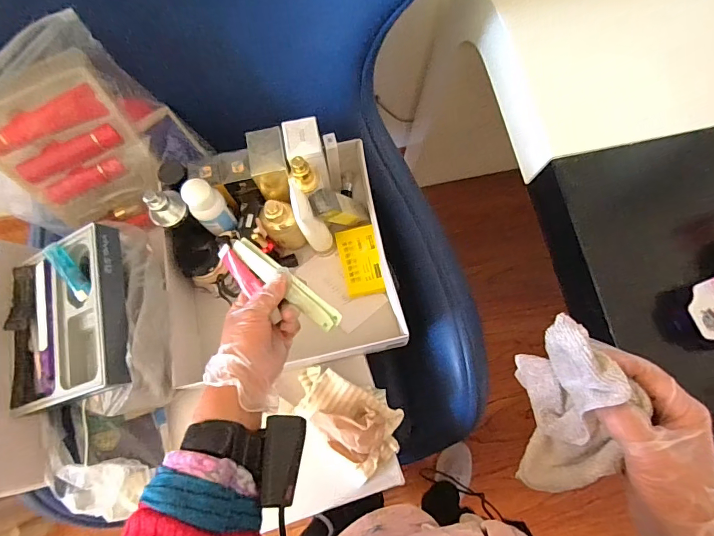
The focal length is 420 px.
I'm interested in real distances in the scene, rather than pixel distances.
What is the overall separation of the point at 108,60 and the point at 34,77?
3.20 inches

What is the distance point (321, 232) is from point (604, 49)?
1.150 meters

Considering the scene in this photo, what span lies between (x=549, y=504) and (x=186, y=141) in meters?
1.253

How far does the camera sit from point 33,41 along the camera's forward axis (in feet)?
1.560

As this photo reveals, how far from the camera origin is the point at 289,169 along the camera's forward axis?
530 mm

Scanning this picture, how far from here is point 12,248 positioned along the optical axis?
574 mm

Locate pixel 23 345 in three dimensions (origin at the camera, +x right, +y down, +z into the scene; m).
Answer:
(-0.417, 0.097, 0.524)

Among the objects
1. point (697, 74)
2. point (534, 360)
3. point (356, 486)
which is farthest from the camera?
point (697, 74)

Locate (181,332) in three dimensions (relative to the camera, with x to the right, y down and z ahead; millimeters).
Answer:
(-242, 89, 578)

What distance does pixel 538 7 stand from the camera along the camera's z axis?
1.235m

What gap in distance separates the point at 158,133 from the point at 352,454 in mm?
523

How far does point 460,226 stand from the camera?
1309mm

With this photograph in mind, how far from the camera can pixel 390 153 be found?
0.676 meters

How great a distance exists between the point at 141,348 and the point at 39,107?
0.316 m

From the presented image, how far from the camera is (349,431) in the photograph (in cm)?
52.2

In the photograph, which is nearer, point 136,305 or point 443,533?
point 443,533

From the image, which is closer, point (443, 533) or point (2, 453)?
point (443, 533)

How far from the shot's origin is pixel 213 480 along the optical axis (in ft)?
1.029

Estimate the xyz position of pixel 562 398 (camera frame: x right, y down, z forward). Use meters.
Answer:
(0.162, 0.103, 0.330)

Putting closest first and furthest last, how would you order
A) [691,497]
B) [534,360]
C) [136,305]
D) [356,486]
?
[691,497] < [534,360] < [136,305] < [356,486]

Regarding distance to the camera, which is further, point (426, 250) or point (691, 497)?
point (426, 250)

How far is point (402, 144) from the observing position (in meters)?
1.281

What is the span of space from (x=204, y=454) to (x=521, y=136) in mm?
558
